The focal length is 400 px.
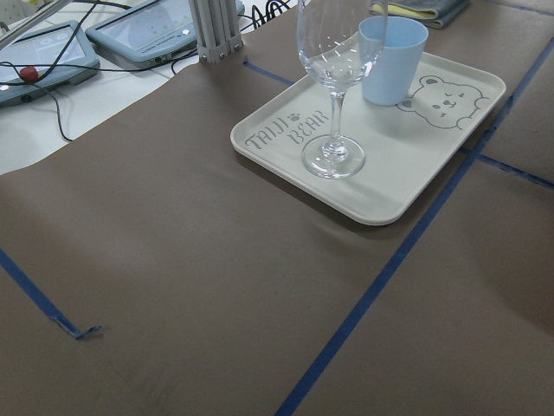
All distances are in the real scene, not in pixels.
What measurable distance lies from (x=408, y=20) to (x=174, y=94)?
1.029ft

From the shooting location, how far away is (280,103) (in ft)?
1.70

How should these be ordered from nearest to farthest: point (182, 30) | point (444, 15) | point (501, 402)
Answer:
point (501, 402)
point (444, 15)
point (182, 30)

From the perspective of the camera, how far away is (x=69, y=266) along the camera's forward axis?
380 mm

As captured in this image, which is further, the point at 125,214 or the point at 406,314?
the point at 125,214

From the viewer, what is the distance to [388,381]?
0.30 m

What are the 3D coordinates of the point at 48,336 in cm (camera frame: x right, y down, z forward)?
(-19.2, 10.6, 33.5)

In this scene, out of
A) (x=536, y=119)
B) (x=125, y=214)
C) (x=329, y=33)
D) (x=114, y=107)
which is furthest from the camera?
(x=114, y=107)

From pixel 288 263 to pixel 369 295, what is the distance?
0.08 metres

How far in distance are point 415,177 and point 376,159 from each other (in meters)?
0.05

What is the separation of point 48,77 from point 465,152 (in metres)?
0.72

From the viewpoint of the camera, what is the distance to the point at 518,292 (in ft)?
1.10

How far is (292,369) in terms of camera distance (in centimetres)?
30.6

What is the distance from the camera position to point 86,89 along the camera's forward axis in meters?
0.76

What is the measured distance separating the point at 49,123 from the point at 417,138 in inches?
23.81

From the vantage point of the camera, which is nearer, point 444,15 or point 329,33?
point 329,33

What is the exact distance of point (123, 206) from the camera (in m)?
0.42

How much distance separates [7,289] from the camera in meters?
0.37

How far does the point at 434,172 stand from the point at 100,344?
1.152ft

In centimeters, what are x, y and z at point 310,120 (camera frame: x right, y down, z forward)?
(4.1, -11.2, 49.9)

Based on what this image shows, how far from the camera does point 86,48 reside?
80.2 cm

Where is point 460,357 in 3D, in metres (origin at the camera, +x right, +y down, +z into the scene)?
(0.139, 0.111, 0.304)

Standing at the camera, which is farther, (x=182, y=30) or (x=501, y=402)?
(x=182, y=30)
